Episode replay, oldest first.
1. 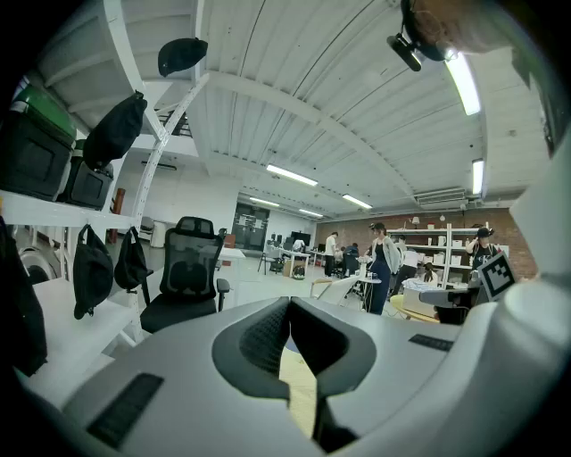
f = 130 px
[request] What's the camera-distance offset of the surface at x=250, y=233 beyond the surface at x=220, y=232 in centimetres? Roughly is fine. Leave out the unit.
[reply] 177
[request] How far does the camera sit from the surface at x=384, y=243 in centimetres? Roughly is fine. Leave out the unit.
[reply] 180
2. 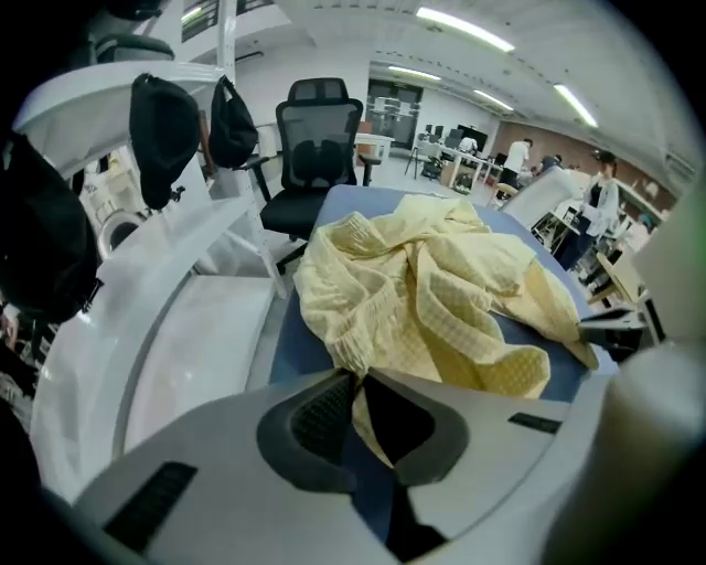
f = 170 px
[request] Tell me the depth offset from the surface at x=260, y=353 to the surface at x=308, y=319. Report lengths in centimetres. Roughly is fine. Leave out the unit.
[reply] -58
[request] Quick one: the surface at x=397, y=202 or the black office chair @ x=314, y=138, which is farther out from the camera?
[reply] black office chair @ x=314, y=138
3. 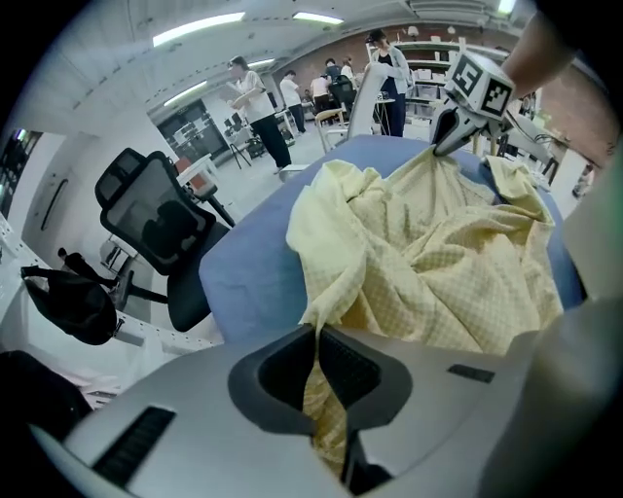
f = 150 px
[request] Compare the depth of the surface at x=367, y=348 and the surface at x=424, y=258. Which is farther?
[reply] surface at x=424, y=258
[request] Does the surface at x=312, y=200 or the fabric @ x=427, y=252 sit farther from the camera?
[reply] surface at x=312, y=200
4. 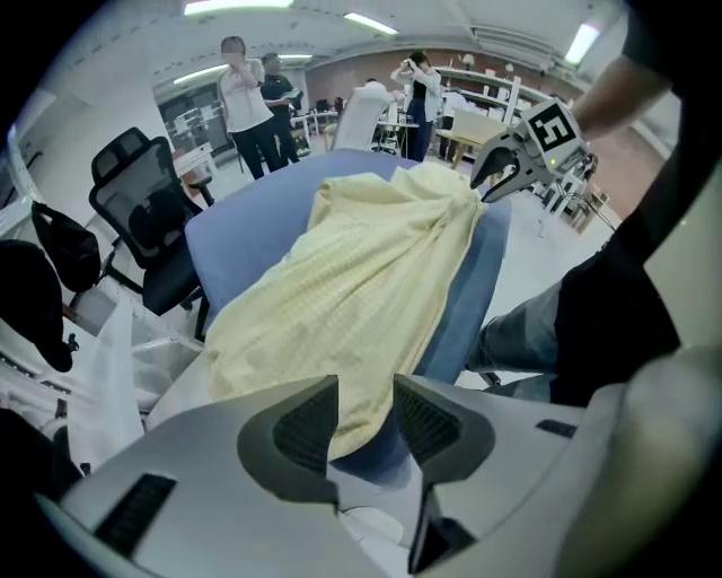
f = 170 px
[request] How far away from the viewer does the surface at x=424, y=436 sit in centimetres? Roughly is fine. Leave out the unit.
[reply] 8
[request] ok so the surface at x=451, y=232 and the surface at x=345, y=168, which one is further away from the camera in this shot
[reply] surface at x=345, y=168
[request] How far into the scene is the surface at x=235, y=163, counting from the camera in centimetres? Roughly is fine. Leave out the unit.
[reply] 295
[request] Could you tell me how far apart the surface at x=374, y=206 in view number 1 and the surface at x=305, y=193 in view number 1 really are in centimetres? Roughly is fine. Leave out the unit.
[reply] 255
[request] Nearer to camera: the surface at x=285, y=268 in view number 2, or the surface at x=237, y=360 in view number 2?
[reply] surface at x=237, y=360 in view number 2
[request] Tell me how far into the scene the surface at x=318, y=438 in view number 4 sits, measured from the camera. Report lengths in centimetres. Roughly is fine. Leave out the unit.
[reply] 8
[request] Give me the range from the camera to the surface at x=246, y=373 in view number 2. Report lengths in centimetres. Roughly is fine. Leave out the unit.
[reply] 54
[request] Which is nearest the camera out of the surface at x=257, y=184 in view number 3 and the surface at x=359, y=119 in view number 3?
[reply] surface at x=359, y=119 in view number 3
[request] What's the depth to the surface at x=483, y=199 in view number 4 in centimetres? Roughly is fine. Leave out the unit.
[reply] 24
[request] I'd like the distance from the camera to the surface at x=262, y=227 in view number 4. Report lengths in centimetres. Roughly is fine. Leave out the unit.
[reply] 26
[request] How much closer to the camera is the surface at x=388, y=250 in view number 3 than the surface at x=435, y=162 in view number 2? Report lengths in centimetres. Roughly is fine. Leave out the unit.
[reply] 279
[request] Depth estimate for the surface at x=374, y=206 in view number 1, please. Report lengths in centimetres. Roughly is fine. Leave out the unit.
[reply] 433
